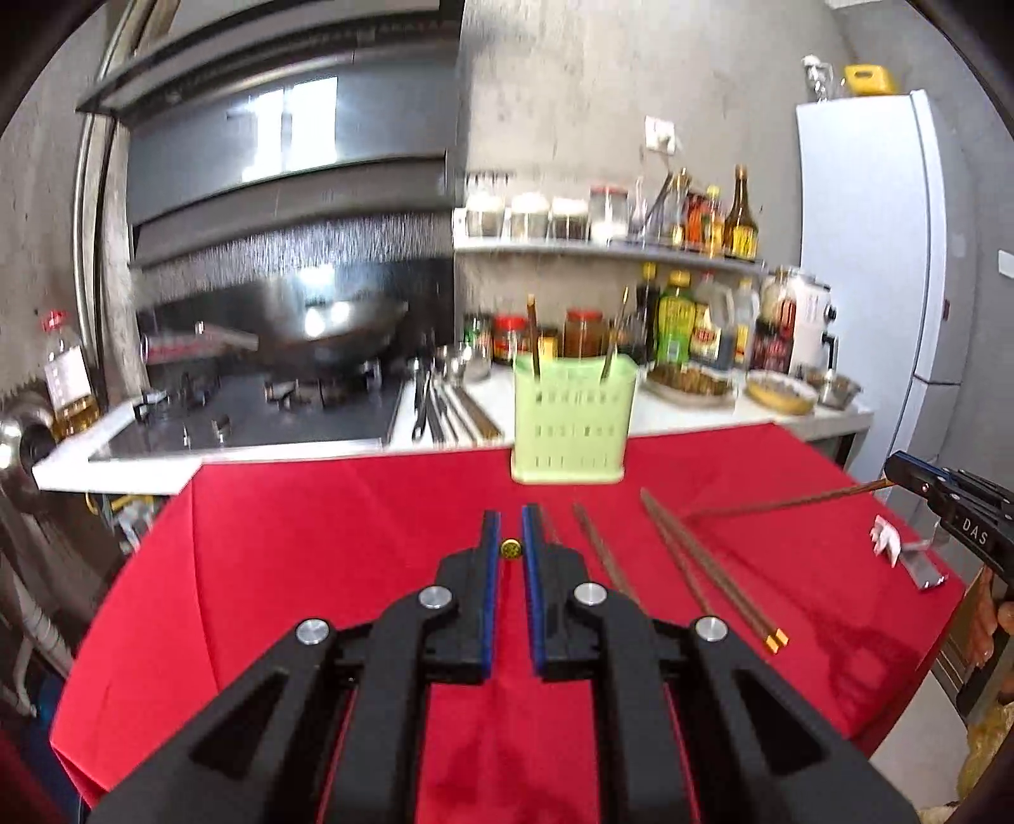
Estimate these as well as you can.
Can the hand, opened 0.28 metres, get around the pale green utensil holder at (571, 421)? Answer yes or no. Yes
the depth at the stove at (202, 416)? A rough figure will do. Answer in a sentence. The stove at (202, 416) appears at a camera distance of 0.62 metres.
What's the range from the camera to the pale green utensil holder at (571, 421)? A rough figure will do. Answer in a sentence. The pale green utensil holder at (571, 421) has a depth from the camera of 0.43 metres.
